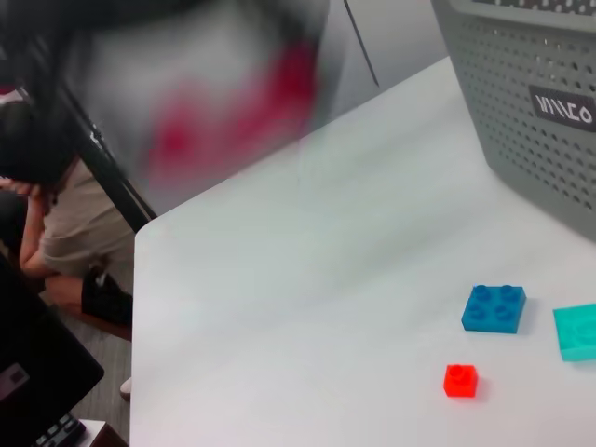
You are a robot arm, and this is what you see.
What's the small red block at [460, 380]'s width? Reply in plain English.
roughly 0.019 meters

Find the depth of the small red block at [460, 380]. Reply in plain English.
About 0.317 meters.

Kindly provide the distance between the blue block at [494, 309] and the teal block at [577, 332]. Reply in plain English.
My estimate is 0.051 meters.

Find the depth of the teal block at [577, 332]. Reply in plain English.
The teal block at [577, 332] sits about 0.306 meters away.

